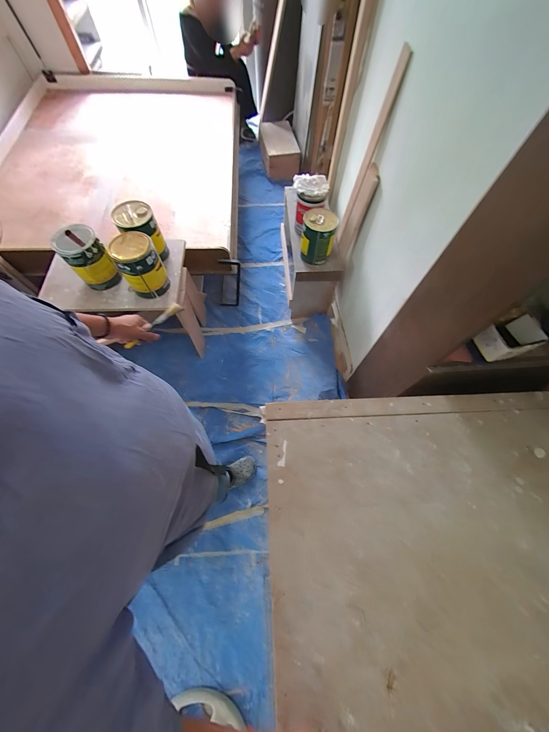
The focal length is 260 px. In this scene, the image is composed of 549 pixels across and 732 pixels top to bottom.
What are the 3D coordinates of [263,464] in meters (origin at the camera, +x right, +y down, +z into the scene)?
(-0.056, 0.533, 1.341)

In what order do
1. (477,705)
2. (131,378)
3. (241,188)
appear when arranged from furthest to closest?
(241,188)
(477,705)
(131,378)

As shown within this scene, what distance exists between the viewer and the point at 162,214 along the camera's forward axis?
1.568 meters

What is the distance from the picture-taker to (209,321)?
5.724 ft

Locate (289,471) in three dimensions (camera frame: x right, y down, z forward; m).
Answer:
(0.039, 0.271, 0.639)

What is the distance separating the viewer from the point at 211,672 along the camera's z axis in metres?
1.002

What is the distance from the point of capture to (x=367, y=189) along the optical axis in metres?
1.139

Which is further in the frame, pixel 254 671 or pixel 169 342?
pixel 169 342

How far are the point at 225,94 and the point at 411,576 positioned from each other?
9.702ft

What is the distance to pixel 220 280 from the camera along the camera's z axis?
1.779 m

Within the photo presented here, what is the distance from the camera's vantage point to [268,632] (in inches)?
41.05

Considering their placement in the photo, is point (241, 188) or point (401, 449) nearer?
point (401, 449)

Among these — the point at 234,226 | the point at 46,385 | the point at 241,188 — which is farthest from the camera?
the point at 241,188

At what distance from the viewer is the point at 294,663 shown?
1.512 feet

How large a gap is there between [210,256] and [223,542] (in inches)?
57.83

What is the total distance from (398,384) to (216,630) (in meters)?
1.304

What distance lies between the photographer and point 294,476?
63.4cm

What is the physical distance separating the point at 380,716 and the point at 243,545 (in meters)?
0.873

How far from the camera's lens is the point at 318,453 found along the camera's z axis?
661 millimetres

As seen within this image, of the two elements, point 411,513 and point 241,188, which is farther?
point 241,188

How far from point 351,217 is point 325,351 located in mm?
722

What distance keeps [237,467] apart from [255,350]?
27.93 inches

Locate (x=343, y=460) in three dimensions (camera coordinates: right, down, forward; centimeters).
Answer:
(18.1, 24.7, 65.1)
